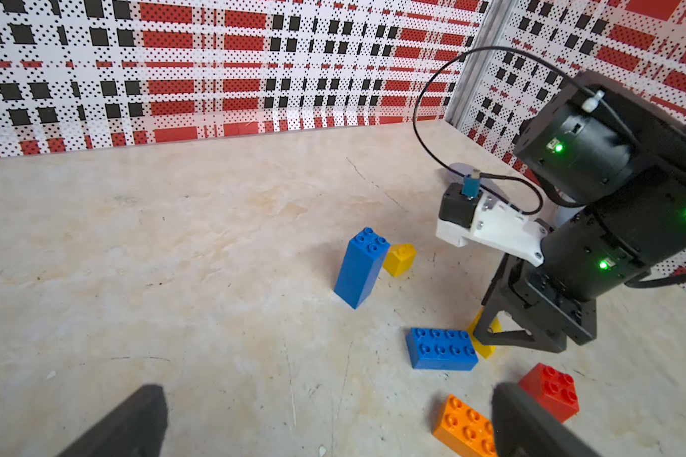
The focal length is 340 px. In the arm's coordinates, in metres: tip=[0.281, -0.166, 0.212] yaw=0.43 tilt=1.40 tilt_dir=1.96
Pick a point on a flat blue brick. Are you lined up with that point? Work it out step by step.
Flat blue brick: at (441, 348)
Going straight down, the gripper lands: below the picture
Offset right in the picture ≈ 0.150 m
Offset up in the picture ≈ 0.143 m
Picture right, in the arm's axes = (cos(yaw), sin(yaw)) = (cos(0.43), sin(0.43)) = (0.909, 0.417)
Picture up, in the arm's axes = (-sin(yaw), cos(yaw)) = (-0.417, 0.909)
Move = offset right · picture right + offset up · picture up = 0.150 · (0.909, 0.417) + 0.143 · (-0.417, 0.909) = (0.077, 0.193) m
Target = tip + move = (0.281, -0.166) + (0.077, 0.193) = (0.358, 0.027) m
Length of the move = √(0.077² + 0.193²) = 0.208 m
Lined up (within 0.02 m)? 0.208 ≥ 0.02, so no
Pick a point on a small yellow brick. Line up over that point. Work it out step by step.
Small yellow brick: at (485, 352)
Going straight down, the gripper lands: below the picture
Offset right in the picture ≈ 0.209 m
Offset up in the picture ≈ 0.154 m
Picture right, in the arm's axes = (cos(yaw), sin(yaw)) = (cos(0.43), sin(0.43)) = (0.909, 0.417)
Picture up, in the arm's axes = (-sin(yaw), cos(yaw)) = (-0.417, 0.909)
Move = offset right · picture right + offset up · picture up = 0.209 · (0.909, 0.417) + 0.154 · (-0.417, 0.909) = (0.126, 0.227) m
Target = tip + move = (0.281, -0.166) + (0.126, 0.227) = (0.407, 0.061) m
Length of the move = √(0.126² + 0.227²) = 0.260 m
Already lined up (within 0.02 m)? 0.260 ≥ 0.02, so no
